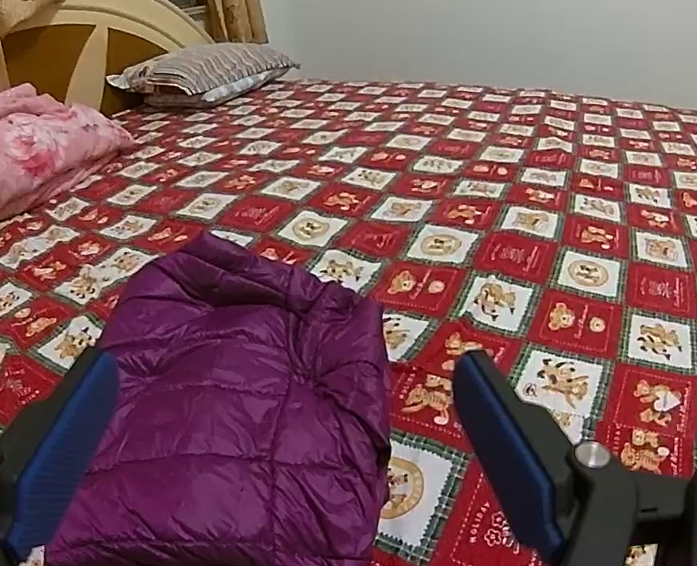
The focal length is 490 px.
Q1. What depth does the camera see point 614,167 at? Measure in meters.
A1. 0.817 m

Q2. Distance, point 633,307 to point 407,449? Measure in meters.
A2. 0.314 m

Q3. Find the depth of point 633,307. Measure in meters.
A3. 0.491 m

Q4. What's the range from the camera to point 425,22? Measure in meters.
A4. 2.099 m

Q5. Find the distance between point 120,440 and point 425,22. Measure in meters.
A5. 2.313 m

